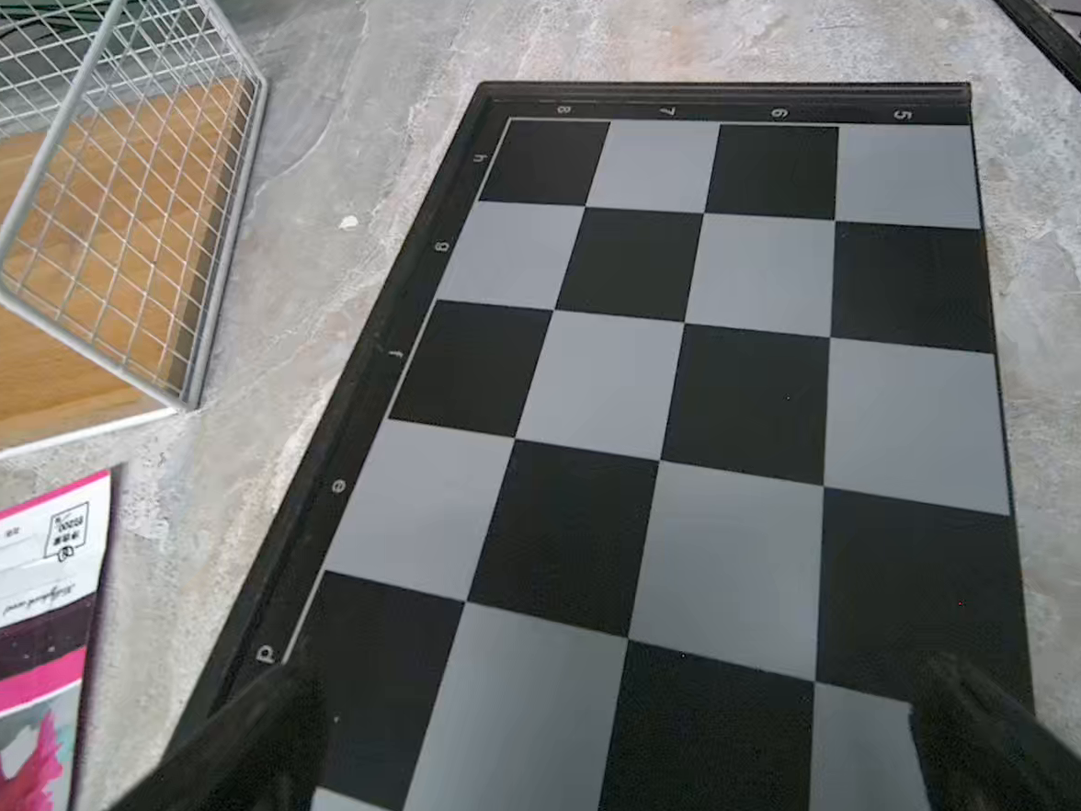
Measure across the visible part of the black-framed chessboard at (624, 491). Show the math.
True size ≈ 20.7 cm
Opposite edges: (290, 491), (1010, 493)
Size in pixels = √((1010 - 290)² + (493 - 491)²) = 720 px
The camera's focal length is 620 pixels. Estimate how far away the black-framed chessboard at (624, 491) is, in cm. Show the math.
Distance = focal length · true size / size in pixels = 620 · 20.7 / 720 = 17.8 cm
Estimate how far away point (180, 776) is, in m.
0.072
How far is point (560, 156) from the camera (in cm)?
25.6
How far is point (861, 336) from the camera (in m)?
0.189
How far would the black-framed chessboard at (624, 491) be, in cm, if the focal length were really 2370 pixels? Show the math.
Distance = focal length · true size / size in pixels = 2370 · 20.7 / 720 = 68.1 cm
